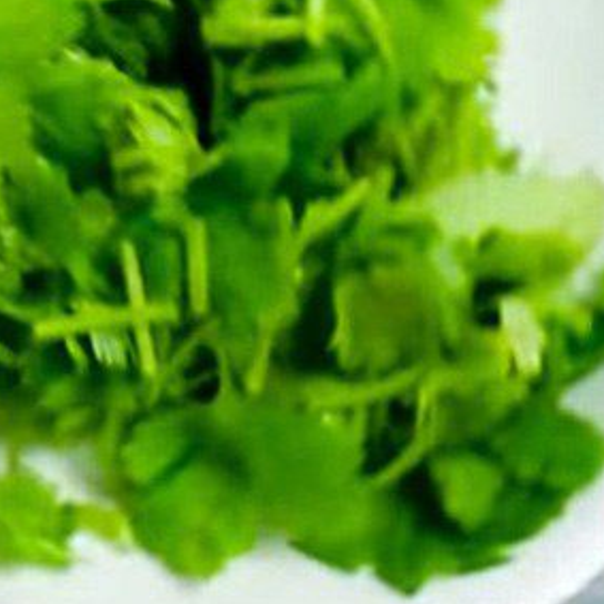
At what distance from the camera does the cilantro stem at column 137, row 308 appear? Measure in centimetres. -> 34
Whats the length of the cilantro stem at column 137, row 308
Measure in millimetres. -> 12
